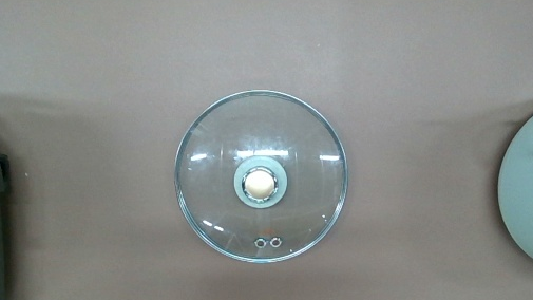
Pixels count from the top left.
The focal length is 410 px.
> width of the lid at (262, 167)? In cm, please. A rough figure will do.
24 cm
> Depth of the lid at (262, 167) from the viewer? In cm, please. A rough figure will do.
53 cm
